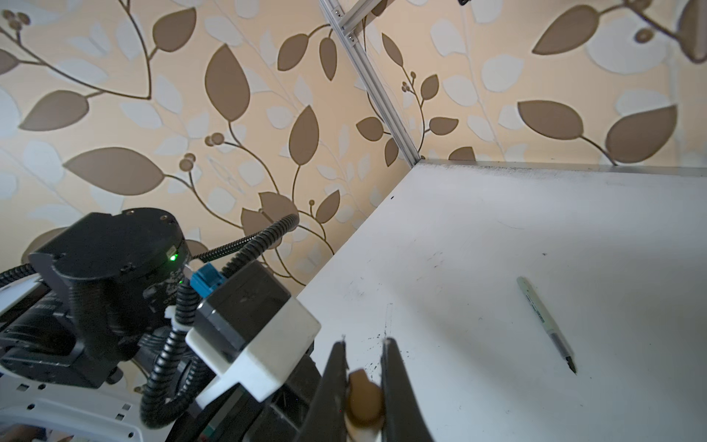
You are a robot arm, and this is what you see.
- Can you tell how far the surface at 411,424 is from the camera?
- approx. 60 mm
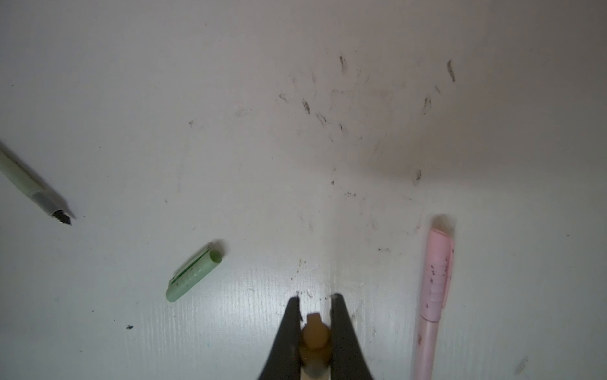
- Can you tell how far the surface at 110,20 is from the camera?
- approx. 192 mm
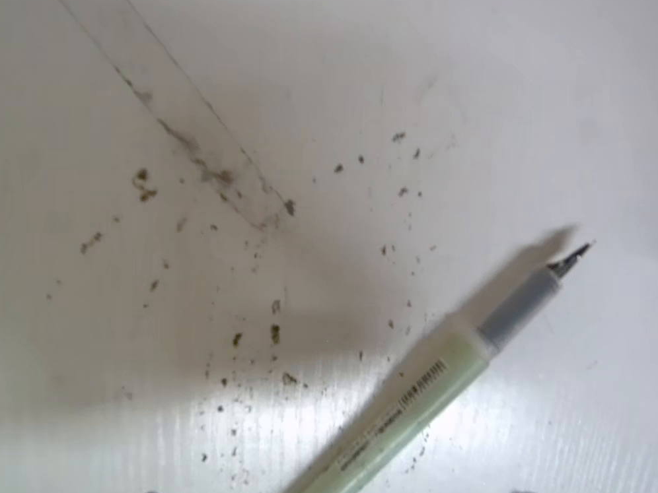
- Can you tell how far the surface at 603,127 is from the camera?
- approx. 124 mm
